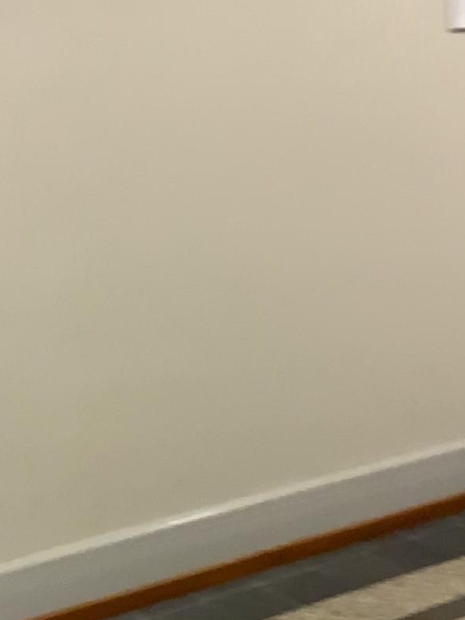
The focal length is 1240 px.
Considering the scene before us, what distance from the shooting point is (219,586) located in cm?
355

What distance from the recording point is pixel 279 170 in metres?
3.60

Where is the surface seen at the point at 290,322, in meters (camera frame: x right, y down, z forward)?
(0.17, 0.04, 3.73)

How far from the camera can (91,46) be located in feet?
10.4

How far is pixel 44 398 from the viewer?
3.25 metres

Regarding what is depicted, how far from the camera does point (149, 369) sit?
3.44 meters

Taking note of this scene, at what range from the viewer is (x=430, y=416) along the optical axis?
415 cm

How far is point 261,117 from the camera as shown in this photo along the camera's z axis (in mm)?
3534

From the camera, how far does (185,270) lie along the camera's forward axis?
3.46m

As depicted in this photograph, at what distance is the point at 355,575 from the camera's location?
11.9 feet
